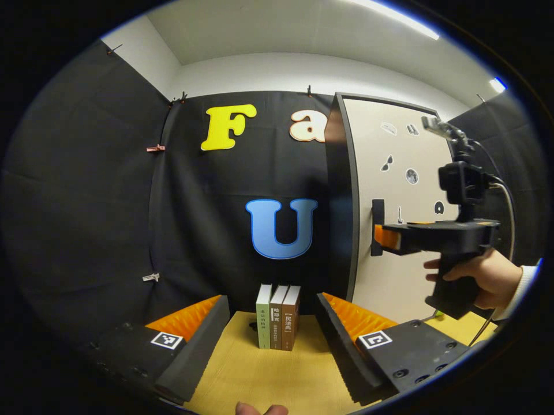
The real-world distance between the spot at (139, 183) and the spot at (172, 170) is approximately 18 centimetres.
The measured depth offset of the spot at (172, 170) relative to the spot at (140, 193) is 11 centimetres.
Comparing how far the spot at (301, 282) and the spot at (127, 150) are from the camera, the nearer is the spot at (127, 150).
